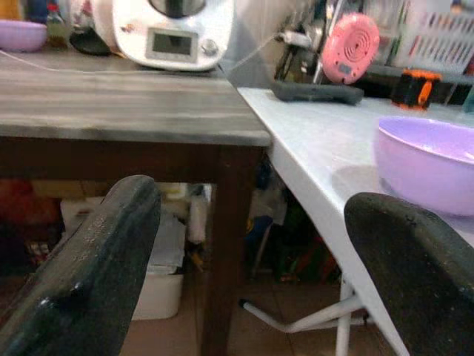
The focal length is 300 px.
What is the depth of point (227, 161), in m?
0.448
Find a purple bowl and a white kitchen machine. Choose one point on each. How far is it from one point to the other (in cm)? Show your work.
Purple bowl: at (424, 156), depth: about 23.4 cm
White kitchen machine: at (173, 35), depth: about 72.4 cm
Gap across the image: about 44.3 cm
Depth gap = 72.4 - 23.4 = 49.0 cm
Distance = sqrt(gap across the image^2 + depth gap^2) = sqrt(44.3^2 + 49.0^2) = 66.1 cm
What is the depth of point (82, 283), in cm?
5.6
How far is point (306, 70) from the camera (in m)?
0.767
